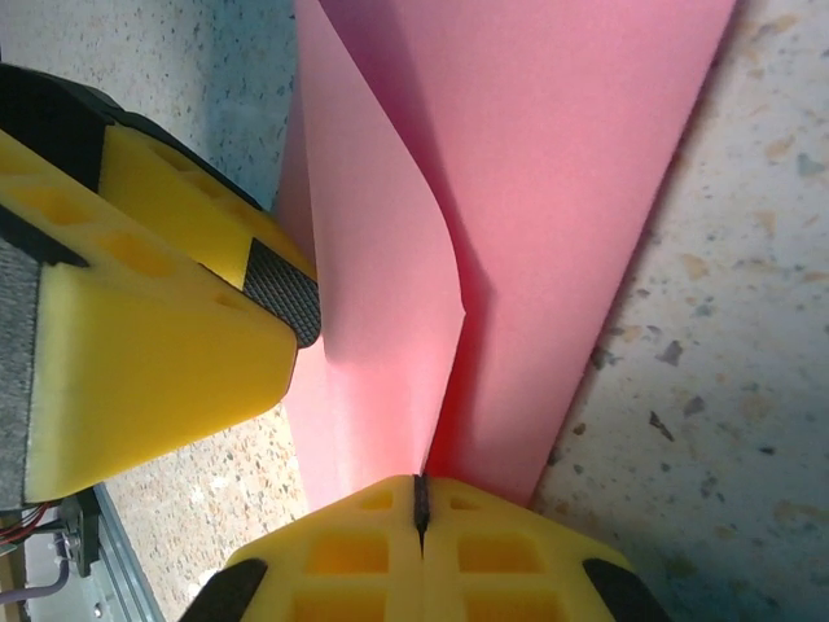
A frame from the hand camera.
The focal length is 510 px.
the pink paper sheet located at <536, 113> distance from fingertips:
0.069 m
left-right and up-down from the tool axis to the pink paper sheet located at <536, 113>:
right 0.016 m / up 0.066 m
